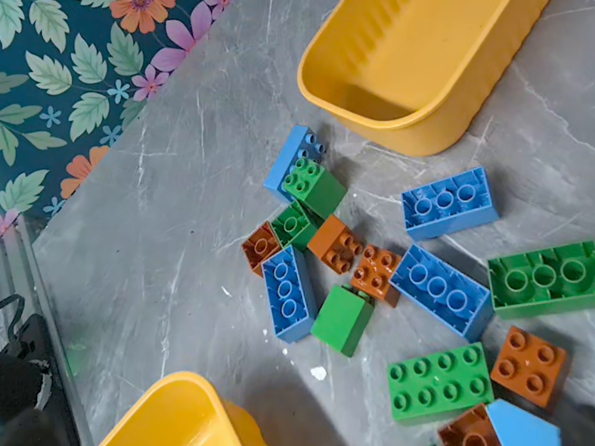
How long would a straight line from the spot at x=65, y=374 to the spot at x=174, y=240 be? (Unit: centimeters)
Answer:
16.8 cm
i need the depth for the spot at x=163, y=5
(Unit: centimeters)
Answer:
75.4 cm
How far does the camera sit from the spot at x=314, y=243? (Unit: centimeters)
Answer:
40.5 cm
